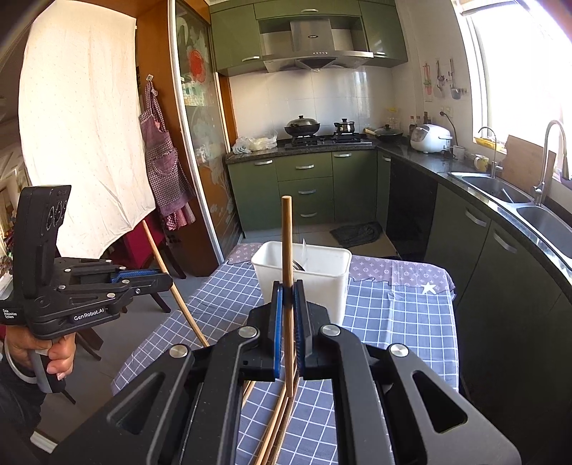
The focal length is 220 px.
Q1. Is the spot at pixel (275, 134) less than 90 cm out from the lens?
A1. nope

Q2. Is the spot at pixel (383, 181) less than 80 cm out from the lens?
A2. nope

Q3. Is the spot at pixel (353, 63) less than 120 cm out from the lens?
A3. nope

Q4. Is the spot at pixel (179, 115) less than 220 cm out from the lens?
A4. yep

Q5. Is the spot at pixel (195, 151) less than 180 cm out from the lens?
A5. yep

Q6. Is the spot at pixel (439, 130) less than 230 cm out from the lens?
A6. yep

